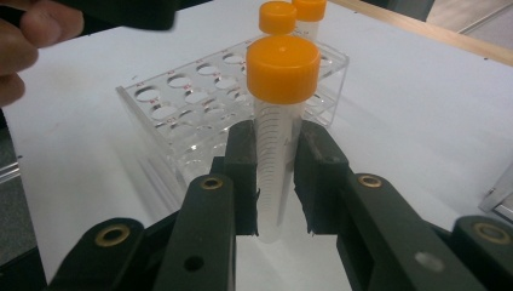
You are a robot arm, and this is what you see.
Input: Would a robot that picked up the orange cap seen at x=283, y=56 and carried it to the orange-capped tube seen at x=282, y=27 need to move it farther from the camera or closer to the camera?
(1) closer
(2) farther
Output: (2)
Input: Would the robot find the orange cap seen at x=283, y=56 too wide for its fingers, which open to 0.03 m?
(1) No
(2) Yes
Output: (1)
